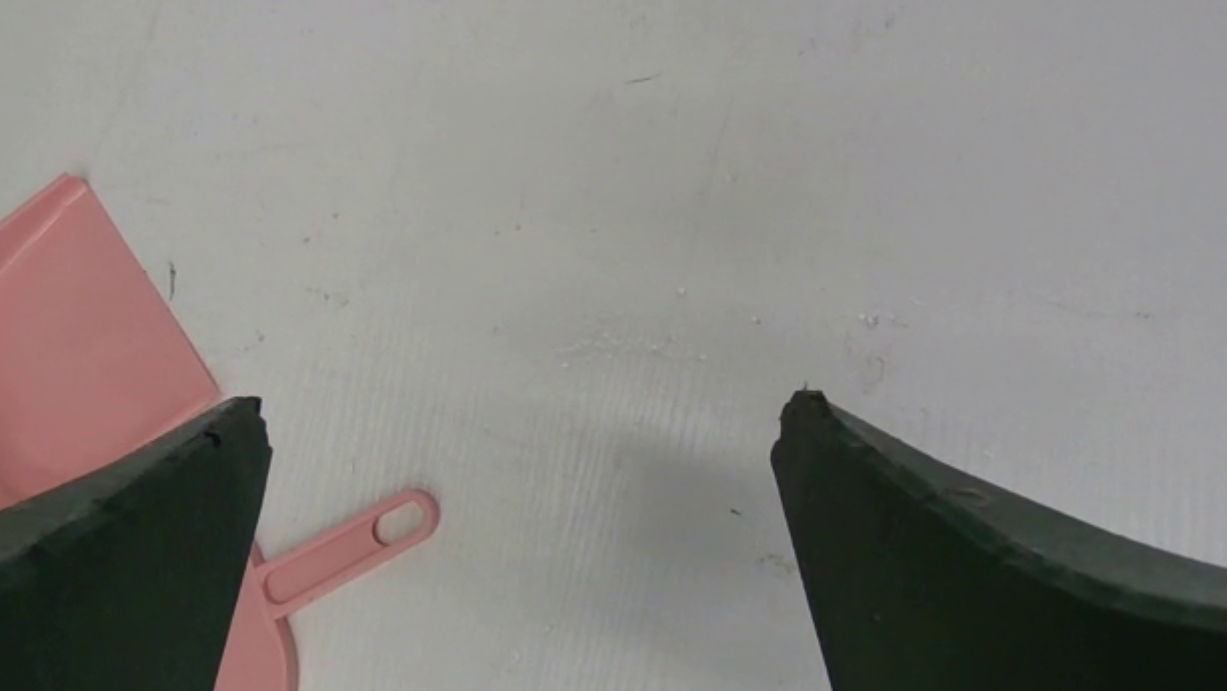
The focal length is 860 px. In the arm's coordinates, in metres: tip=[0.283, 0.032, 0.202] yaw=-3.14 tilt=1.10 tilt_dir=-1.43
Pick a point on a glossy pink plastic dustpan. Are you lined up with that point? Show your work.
Glossy pink plastic dustpan: at (43, 373)
Going straight down, the gripper lands at: (656, 445)
Offset right in the image: about -0.290 m
Offset up in the image: about 0.036 m
Image right, in the arm's axes = (cos(yaw), sin(yaw)) = (cos(-3.14), sin(-3.14)) = (-1.000, -0.002)
Image up, in the arm's axes = (-sin(yaw), cos(yaw)) = (0.002, -1.000)
Move = offset right * image right + offset up * image up = -0.290 * (-1.000, -0.002) + 0.036 * (0.002, -1.000) = (0.290, -0.035) m
Goal = tip + move = (0.283, 0.032) + (0.290, -0.035) = (0.573, -0.003) m
Distance to move = sqrt(0.290^2 + (-0.035)^2) = 0.292 m
Lined up (within 0.02 m)? 0.292 >= 0.02, so no
